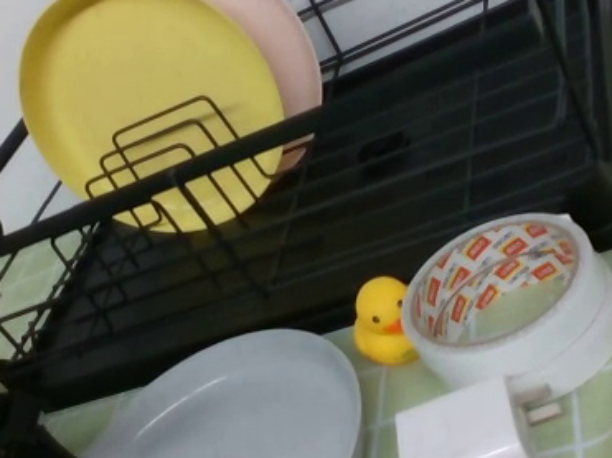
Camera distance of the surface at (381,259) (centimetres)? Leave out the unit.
54.6
